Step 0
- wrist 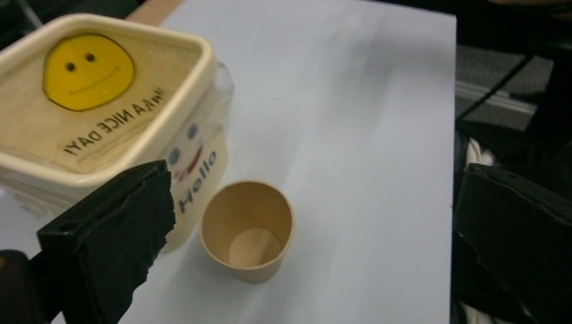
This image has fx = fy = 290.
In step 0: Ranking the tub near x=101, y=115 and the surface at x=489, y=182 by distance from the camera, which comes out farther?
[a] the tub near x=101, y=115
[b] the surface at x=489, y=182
a
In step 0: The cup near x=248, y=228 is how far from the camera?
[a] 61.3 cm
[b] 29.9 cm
b
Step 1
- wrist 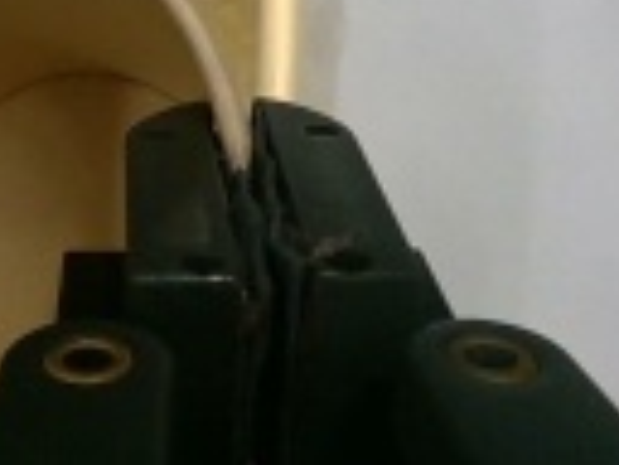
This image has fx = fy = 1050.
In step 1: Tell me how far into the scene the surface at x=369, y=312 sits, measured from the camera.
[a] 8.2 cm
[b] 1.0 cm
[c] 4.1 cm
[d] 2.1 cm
a
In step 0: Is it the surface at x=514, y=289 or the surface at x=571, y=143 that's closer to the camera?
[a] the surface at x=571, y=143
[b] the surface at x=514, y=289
b
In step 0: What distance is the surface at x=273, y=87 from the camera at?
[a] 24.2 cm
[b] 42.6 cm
b
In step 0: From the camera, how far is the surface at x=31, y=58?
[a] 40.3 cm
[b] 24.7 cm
b
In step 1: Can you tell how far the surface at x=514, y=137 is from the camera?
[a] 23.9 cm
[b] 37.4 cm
b
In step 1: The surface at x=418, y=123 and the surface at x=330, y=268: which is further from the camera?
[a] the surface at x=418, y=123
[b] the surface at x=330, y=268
a
